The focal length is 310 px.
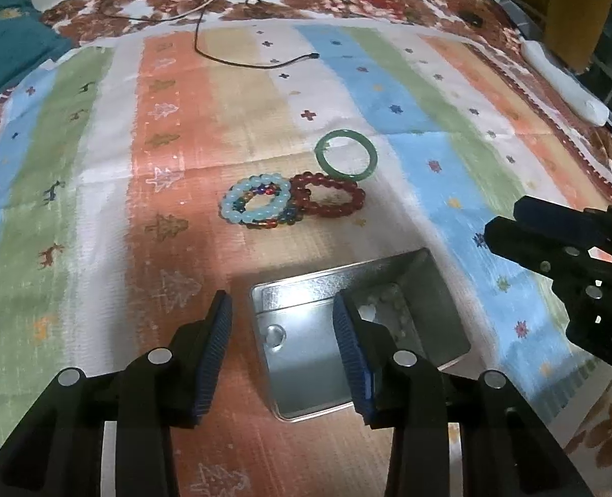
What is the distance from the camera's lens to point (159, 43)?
1.484 feet

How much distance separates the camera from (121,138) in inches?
12.88

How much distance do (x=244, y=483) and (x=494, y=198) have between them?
433 millimetres

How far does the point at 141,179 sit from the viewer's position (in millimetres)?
303

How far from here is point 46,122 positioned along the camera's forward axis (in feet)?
1.08

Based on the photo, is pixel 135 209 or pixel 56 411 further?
pixel 135 209

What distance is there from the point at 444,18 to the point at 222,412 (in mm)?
1122

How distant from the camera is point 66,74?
0.39 meters

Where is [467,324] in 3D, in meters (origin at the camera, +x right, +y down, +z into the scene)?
(0.159, 0.077, 0.273)

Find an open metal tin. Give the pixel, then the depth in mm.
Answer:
(307, 361), 242 mm

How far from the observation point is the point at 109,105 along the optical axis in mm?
357

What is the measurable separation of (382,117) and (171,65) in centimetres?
35.3

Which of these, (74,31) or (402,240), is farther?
(74,31)

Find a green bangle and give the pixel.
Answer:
(346, 153)

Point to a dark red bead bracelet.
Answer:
[330, 194]

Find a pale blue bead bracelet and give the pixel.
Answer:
(255, 206)

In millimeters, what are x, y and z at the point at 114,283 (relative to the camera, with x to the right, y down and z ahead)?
(-171, 35, 242)

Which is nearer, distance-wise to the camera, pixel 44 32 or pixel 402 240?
pixel 402 240

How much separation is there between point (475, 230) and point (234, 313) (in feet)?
0.94

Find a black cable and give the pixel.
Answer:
[236, 64]

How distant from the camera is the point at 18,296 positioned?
0.21 metres

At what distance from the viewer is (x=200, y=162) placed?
33.0 cm
